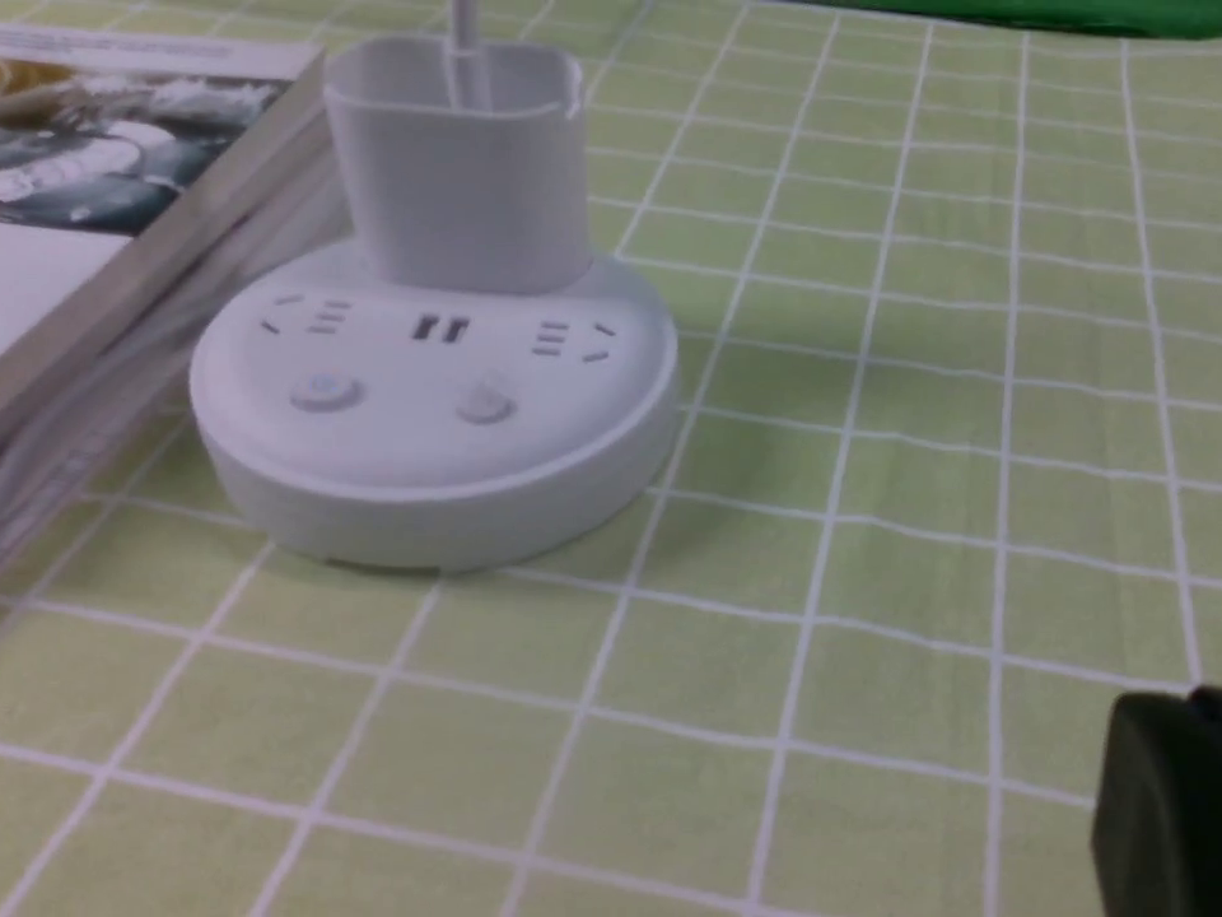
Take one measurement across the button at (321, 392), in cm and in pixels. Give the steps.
Real size ≈ 1.8 cm
Endpoints: (292, 392), (362, 392)
Size in pixels = 362 − 292 = 70 px
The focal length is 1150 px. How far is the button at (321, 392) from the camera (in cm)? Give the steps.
Distance = focal length × real size ÷ size in pixels = 1150 × 1.8 ÷ 70 = 29.6 cm
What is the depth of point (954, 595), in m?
0.302
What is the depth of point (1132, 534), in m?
0.321
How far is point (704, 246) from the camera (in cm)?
42.8
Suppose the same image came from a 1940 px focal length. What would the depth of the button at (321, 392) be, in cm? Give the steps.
Distance = focal length × real size ÷ size in pixels = 1940 × 1.8 ÷ 70 = 49.9 cm
